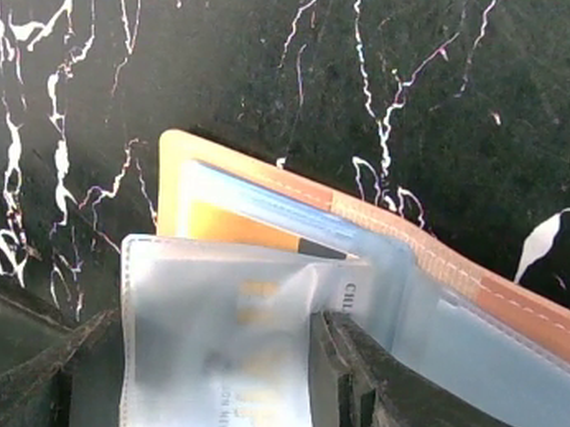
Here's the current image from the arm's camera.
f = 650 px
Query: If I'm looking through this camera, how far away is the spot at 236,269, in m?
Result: The depth is 0.139 meters.
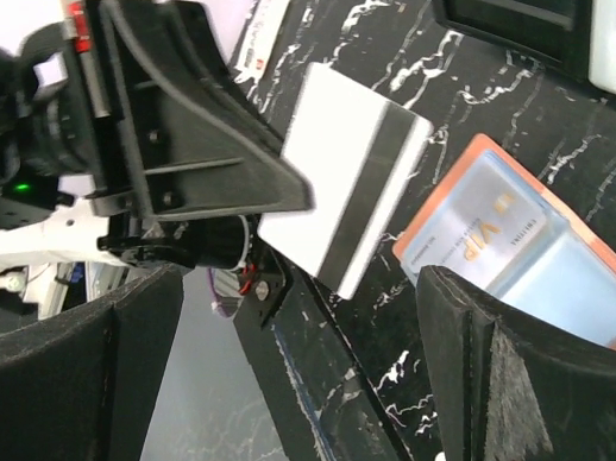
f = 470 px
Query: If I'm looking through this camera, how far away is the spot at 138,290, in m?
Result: The depth is 0.116 meters.
